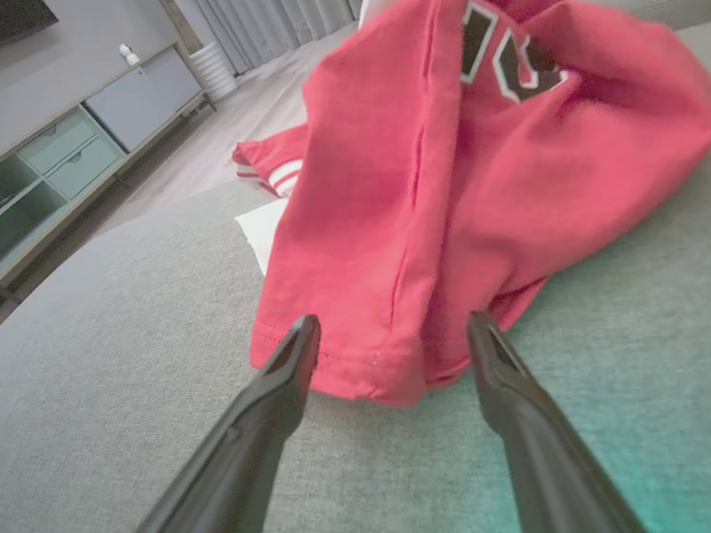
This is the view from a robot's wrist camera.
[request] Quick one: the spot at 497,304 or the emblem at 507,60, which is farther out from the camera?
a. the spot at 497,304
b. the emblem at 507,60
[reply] b. the emblem at 507,60
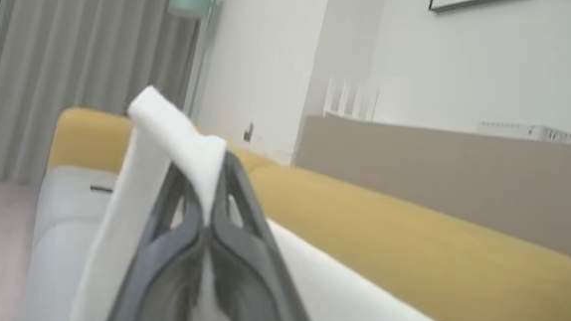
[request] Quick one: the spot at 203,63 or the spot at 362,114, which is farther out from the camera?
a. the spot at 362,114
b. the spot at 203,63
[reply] b. the spot at 203,63
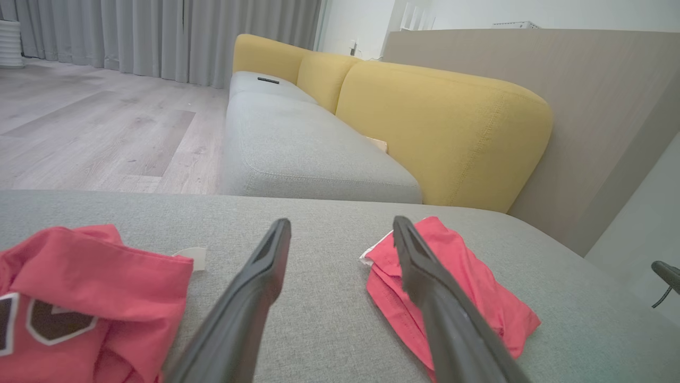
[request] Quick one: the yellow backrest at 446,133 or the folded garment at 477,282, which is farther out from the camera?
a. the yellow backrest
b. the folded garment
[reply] a. the yellow backrest
